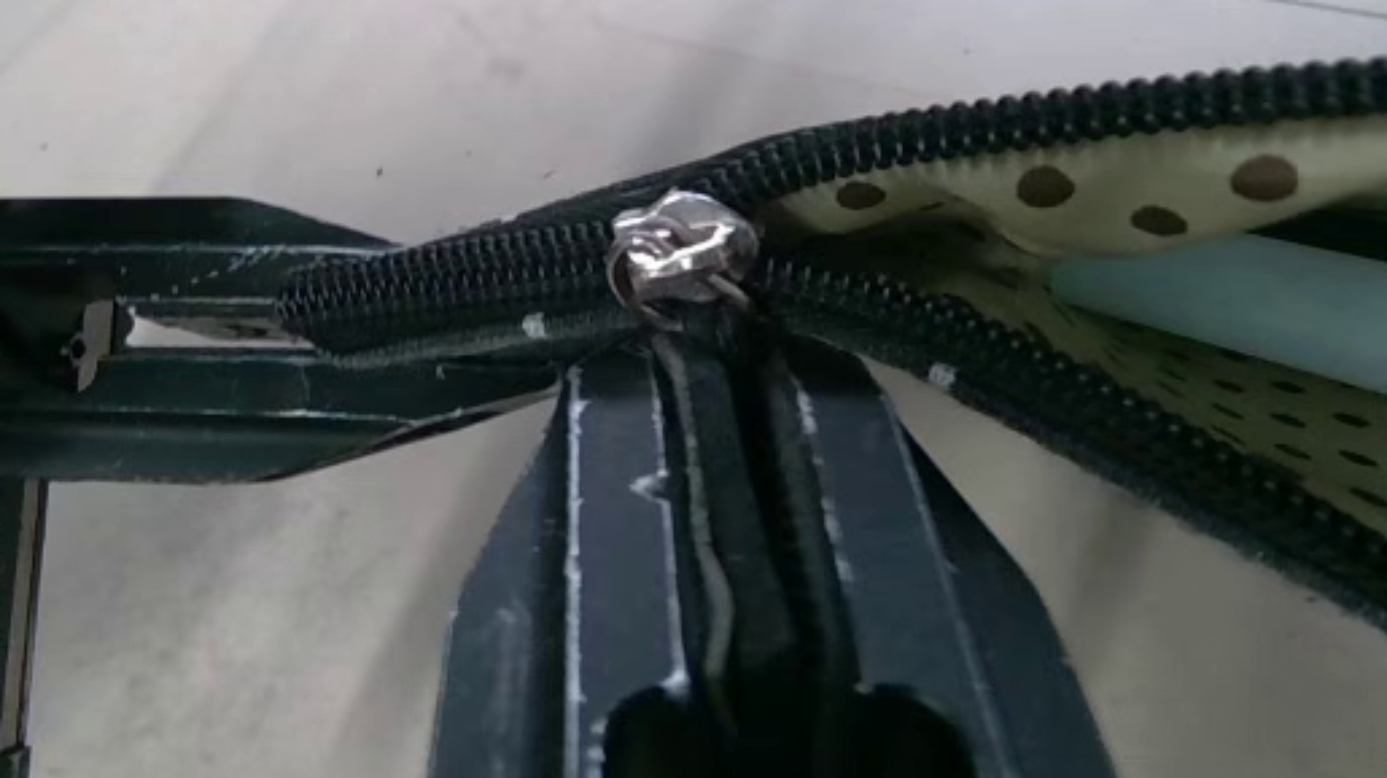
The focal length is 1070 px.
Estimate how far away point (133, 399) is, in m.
0.132
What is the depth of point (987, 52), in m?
0.210
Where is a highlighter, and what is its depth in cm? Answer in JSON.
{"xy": [1256, 308], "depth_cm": 7.9}
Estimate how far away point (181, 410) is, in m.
0.125
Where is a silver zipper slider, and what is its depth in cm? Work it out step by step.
Position in the image: (682, 251)
Edge pixels: (610, 277), (758, 236)
Size in pixels = sqrt((758 - 610)^2 + (277 - 236)^2) = 154 px
Actual size ≈ 1.3 cm
Distance = focal length * actual size / size in pixels = 1070 * 1.3 / 154 = 9.0 cm
